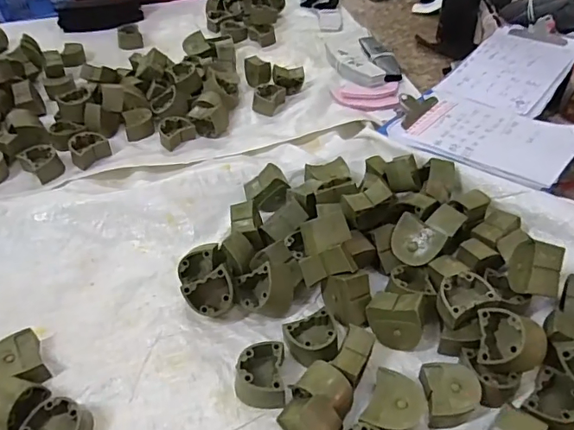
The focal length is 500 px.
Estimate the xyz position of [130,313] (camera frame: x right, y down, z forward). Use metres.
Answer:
(-0.153, 0.096, 0.488)

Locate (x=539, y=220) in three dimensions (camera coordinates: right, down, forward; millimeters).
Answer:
(267, 6, 522)

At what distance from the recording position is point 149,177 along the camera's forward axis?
2.043 feet

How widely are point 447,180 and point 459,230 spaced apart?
78 mm

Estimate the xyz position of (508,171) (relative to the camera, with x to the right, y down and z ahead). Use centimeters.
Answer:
(25.8, -5.1, 57.6)

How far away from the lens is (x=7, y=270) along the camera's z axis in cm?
52.7

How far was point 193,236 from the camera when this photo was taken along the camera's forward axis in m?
0.559

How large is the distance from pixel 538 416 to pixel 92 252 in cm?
44.7

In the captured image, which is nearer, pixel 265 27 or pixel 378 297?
pixel 378 297

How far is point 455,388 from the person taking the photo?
1.311ft

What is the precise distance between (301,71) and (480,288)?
452 millimetres

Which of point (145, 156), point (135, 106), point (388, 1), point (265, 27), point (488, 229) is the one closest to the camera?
point (488, 229)

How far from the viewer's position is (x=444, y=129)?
0.645m

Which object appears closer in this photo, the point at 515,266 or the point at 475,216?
the point at 515,266

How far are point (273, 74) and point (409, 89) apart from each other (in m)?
0.213

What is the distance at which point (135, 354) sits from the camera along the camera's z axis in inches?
18.00

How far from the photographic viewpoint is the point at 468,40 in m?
0.853

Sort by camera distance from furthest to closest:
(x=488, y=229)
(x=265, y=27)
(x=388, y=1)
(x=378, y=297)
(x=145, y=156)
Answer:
(x=388, y=1), (x=265, y=27), (x=145, y=156), (x=488, y=229), (x=378, y=297)

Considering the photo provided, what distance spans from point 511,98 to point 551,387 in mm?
435

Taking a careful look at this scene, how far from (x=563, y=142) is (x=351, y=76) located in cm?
32.0

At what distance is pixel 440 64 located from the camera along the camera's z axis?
83.5 cm

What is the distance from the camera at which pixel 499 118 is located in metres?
0.659

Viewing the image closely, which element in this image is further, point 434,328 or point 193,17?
point 193,17
